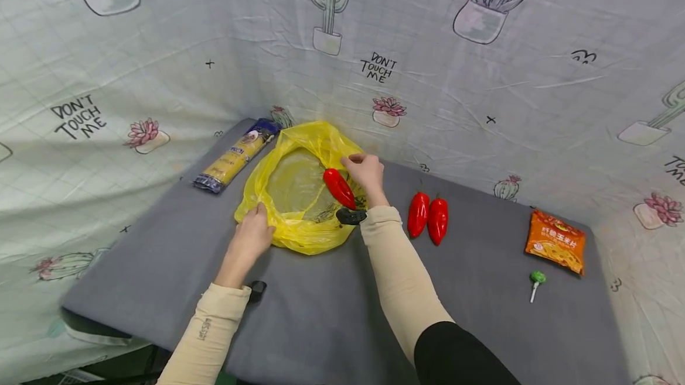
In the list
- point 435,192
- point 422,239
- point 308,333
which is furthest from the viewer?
point 435,192

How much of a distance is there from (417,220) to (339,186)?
203mm

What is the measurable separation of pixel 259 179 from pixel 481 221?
21.79 inches

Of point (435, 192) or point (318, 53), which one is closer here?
point (318, 53)

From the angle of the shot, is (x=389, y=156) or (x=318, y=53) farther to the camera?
(x=389, y=156)

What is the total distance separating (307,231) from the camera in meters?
0.567

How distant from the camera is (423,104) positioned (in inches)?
24.01

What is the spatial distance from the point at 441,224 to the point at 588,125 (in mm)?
348

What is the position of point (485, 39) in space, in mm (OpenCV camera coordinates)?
(244, -289, 474)

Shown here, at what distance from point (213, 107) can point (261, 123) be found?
12.1 cm

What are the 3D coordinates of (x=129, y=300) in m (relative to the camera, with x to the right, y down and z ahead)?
(-0.361, 0.203, 0.465)

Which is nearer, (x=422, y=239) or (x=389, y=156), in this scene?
(x=422, y=239)

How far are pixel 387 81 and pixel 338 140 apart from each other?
0.591 ft

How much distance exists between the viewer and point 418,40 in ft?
1.688

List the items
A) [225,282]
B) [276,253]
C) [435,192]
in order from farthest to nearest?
[435,192]
[276,253]
[225,282]

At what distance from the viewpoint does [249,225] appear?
47.2 centimetres

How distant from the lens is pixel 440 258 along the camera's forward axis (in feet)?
1.962

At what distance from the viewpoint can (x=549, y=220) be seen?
691 mm

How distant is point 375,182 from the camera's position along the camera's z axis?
20.03 inches

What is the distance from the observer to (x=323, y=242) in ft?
1.818

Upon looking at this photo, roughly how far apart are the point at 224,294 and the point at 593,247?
84.6cm

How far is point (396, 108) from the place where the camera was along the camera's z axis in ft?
2.100

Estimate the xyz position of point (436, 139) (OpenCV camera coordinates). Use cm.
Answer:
(22.9, -14.2, 67.4)
